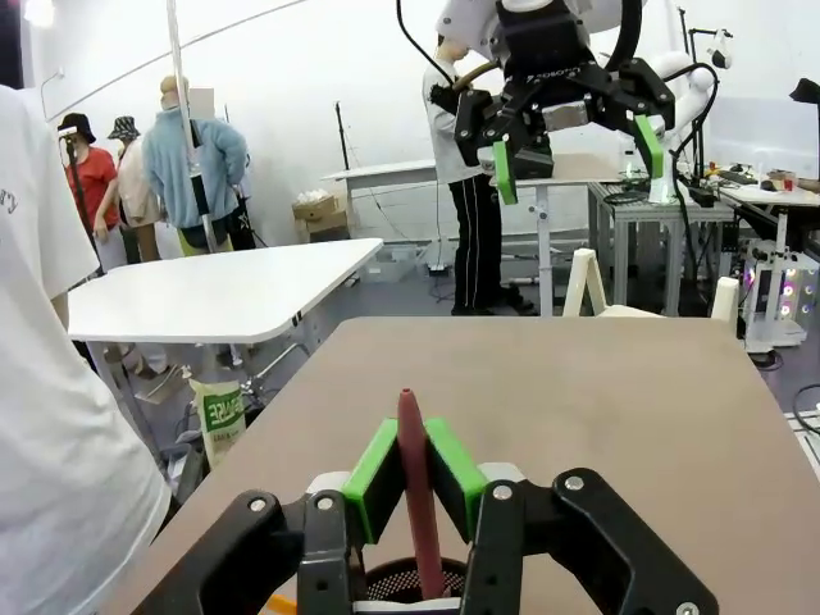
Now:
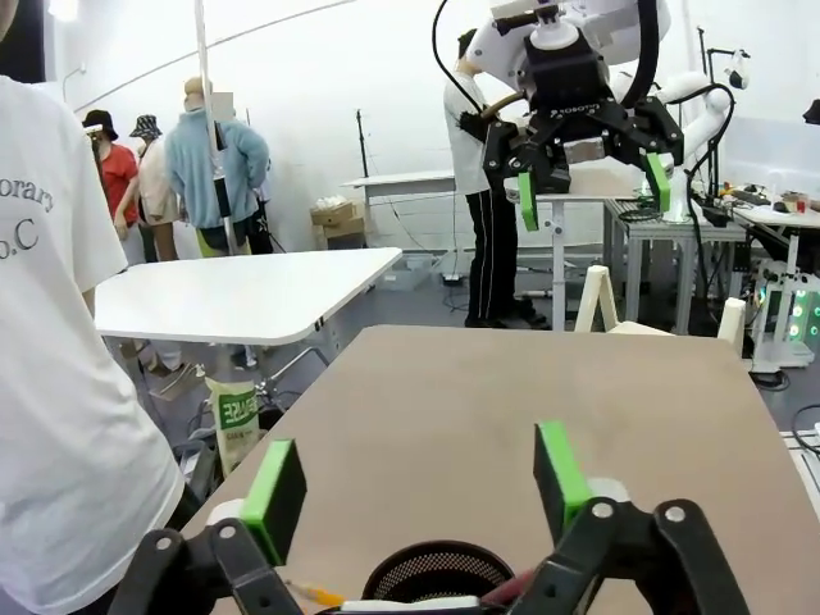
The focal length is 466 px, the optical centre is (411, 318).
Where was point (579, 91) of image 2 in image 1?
[557, 54]
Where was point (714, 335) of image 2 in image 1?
[706, 315]
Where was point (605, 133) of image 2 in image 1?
[587, 97]
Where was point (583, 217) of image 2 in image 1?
[568, 202]
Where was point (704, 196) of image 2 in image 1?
[689, 177]
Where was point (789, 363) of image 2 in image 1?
[782, 342]
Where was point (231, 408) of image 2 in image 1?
[216, 408]
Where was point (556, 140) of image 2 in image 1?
[534, 105]
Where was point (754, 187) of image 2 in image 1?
[740, 167]
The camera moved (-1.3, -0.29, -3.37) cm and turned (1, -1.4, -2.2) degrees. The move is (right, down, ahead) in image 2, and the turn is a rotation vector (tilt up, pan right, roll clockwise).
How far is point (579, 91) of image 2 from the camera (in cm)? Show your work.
In image 1: (557, 54)
Lens distortion: too large to triangulate
Estimated depth ≈ 31.8 cm
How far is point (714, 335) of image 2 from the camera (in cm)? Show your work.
In image 1: (706, 315)
Lens distortion: too large to triangulate
Estimated depth ≈ 212.2 cm
